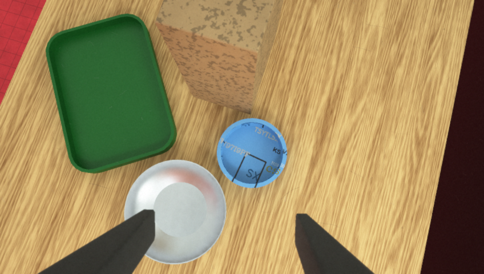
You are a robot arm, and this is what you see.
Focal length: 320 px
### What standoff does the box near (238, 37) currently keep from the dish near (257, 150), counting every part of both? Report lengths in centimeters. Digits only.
1

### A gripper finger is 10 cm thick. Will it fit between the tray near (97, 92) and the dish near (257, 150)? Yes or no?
No

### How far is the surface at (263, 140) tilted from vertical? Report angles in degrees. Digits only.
90

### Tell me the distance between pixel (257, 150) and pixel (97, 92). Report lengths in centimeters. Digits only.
20

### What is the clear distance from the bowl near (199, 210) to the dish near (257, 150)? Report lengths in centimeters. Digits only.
1

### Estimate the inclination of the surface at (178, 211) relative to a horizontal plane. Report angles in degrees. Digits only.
0

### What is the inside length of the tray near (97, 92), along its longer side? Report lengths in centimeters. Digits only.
17

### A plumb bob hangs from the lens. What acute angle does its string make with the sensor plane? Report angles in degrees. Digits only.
80

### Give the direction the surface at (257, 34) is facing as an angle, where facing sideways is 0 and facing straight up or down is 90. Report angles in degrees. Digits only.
90

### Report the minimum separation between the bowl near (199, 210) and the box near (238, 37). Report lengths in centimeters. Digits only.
7

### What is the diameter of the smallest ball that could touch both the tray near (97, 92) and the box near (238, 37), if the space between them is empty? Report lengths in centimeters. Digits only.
3

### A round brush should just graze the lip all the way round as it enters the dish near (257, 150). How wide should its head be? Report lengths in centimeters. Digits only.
7

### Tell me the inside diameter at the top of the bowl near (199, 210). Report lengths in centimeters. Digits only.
10

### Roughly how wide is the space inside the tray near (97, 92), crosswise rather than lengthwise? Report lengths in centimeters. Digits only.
11

